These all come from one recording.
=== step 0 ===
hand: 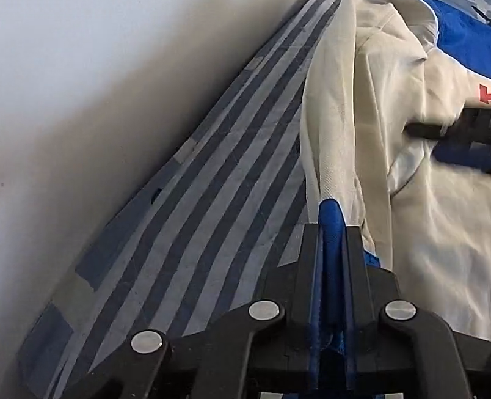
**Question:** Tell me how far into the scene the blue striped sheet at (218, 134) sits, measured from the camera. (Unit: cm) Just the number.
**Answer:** 31.9

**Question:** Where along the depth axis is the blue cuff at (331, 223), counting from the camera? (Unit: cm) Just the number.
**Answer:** 12.4

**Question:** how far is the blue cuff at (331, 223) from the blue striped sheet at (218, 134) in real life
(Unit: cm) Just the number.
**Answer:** 21.2

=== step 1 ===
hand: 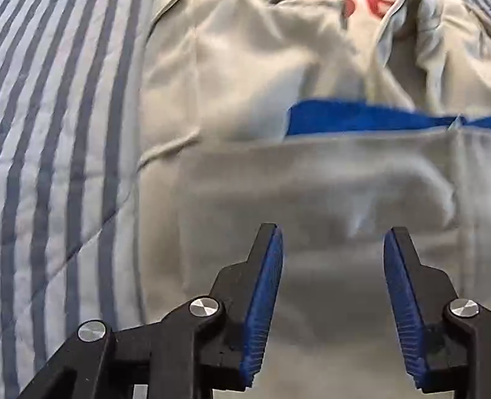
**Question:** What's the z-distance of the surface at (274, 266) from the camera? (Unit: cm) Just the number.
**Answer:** 11.0

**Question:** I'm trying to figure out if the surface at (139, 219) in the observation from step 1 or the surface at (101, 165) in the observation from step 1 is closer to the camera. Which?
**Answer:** surface at (139, 219) in the observation from step 1

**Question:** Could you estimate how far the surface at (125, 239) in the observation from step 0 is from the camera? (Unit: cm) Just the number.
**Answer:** 26.4

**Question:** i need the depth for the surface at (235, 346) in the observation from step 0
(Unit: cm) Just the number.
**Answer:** 7.4

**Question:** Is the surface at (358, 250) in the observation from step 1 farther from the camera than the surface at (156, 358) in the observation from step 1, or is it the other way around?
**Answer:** surface at (358, 250) in the observation from step 1

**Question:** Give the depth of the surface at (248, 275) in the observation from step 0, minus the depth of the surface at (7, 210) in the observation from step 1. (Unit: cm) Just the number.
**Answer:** 7.2

